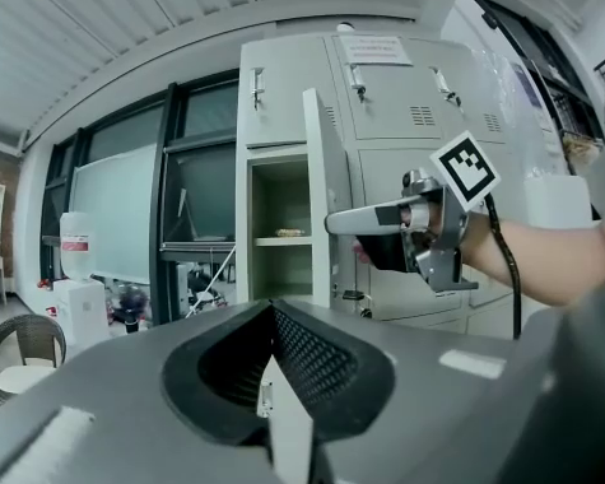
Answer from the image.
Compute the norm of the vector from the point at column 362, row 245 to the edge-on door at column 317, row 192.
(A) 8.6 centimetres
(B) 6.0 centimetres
A
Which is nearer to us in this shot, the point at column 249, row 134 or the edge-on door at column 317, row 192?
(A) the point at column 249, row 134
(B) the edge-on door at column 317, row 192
B
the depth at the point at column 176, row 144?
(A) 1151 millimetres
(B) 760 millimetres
A
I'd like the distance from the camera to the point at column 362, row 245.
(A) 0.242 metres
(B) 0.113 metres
A
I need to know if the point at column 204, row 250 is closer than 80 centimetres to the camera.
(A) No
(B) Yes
A
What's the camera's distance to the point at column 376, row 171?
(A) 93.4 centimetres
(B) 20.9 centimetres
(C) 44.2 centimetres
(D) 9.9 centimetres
C
